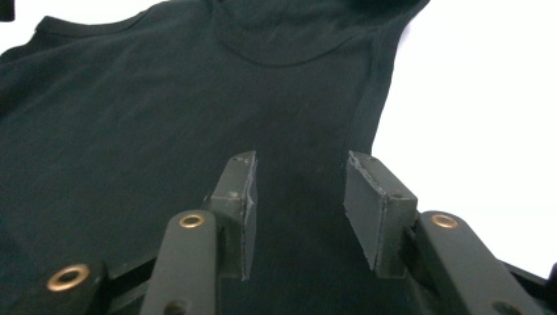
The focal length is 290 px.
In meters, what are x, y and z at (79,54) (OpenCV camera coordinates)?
(-0.171, -0.088, 0.244)

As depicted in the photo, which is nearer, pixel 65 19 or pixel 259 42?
pixel 259 42

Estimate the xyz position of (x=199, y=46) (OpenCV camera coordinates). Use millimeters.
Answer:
(-64, -89, 230)

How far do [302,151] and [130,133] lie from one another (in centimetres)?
12.3

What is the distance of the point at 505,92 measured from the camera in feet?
0.59

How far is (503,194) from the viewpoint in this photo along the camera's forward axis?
6.09 inches

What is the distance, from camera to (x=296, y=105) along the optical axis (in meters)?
0.19

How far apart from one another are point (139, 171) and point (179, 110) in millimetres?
50

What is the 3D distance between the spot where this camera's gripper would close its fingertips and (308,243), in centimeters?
6.1

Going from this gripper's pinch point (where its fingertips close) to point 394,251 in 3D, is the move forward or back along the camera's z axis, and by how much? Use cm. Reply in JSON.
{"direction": "back", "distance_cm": 3.8}

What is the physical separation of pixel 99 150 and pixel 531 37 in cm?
30.9

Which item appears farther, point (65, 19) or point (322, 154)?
point (65, 19)

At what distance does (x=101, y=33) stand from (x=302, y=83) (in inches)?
7.58

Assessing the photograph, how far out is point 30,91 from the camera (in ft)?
0.76

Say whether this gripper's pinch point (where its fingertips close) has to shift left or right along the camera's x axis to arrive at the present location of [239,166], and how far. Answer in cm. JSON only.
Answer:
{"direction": "left", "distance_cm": 2.1}

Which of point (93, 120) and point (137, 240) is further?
point (93, 120)

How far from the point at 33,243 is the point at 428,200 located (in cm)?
23.9

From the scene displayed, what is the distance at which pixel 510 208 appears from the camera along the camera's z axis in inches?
5.96

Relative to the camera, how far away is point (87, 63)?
238 mm

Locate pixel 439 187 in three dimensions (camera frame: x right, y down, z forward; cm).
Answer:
(9.1, 1.7, 16.1)

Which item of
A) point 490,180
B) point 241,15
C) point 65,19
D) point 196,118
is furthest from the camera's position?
point 65,19

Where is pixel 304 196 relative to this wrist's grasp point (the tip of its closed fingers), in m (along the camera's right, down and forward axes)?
(0.007, 0.016, 0.055)

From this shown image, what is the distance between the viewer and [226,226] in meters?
0.07

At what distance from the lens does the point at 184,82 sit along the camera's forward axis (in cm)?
21.6

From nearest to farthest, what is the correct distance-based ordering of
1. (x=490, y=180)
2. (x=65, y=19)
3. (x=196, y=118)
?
(x=490, y=180), (x=196, y=118), (x=65, y=19)

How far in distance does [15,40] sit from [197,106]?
0.690 feet

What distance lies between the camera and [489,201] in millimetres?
154
